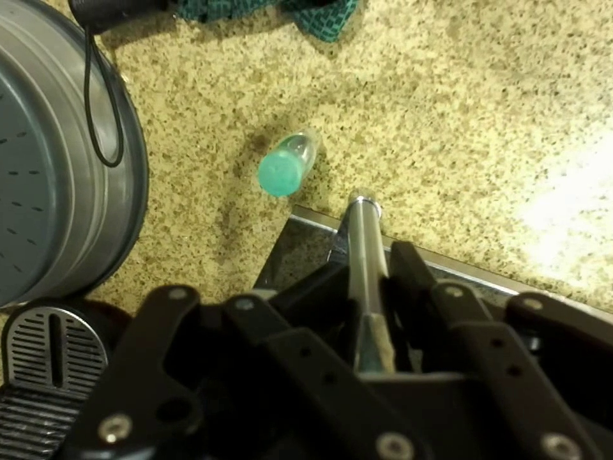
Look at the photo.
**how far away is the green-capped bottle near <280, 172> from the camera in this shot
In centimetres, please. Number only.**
24.3

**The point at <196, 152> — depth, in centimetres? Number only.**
36.1

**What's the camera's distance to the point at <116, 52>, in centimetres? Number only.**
34.4

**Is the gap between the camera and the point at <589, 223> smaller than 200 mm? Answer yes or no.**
no

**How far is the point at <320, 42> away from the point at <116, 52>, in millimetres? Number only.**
153

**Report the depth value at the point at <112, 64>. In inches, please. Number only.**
13.7

